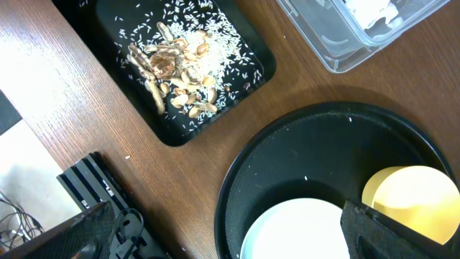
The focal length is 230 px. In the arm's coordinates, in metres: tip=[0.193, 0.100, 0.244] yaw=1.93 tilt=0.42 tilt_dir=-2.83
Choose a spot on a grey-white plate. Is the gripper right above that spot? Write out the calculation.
Grey-white plate: pixel (302, 230)
Where the gripper would land: (226, 146)
Gap right in the picture ≈ 0.117 m
Gap up in the picture ≈ -0.128 m
Picture right, in the arm's axes = (cos(yaw), sin(yaw)) = (cos(1.93), sin(1.93)) = (-0.352, 0.936)
Picture up, in the arm's axes = (-sin(yaw), cos(yaw)) = (-0.936, -0.352)
Move = gap right × picture right + gap up × picture up = 0.117 × (-0.352, 0.936) + (-0.128) × (-0.936, -0.352) = (0.079, 0.155) m
Goal = tip + move = (0.193, 0.100) + (0.079, 0.155) = (0.272, 0.255) m
Length of the move = √(0.079² + 0.155²) = 0.174 m
Lined up (within 0.02 m)? 0.174 ≥ 0.02, so no
